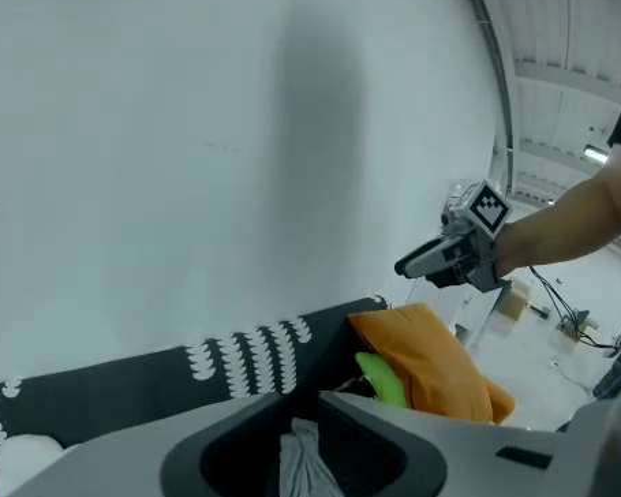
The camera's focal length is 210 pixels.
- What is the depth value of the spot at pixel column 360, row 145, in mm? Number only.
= 530
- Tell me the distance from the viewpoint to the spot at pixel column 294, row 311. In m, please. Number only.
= 0.542
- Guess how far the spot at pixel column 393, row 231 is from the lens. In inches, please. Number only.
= 30.3
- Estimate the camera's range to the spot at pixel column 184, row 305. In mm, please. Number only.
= 339
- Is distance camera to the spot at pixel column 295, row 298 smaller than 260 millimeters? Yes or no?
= no
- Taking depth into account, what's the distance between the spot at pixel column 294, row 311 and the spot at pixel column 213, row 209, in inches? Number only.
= 13.4
